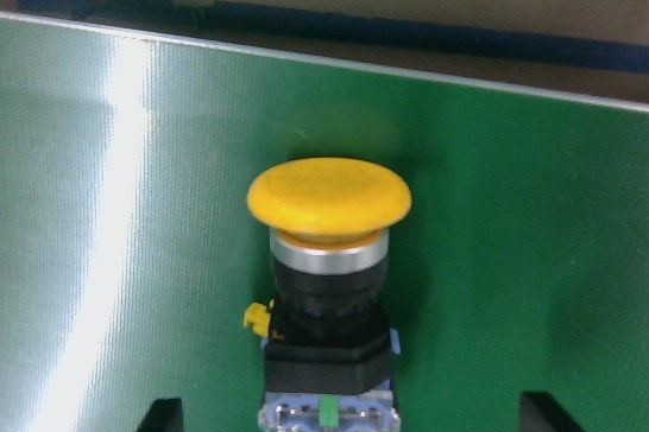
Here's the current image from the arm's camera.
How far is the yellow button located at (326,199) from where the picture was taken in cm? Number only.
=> 13.5
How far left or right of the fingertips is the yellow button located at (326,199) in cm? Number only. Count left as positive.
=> +0.7
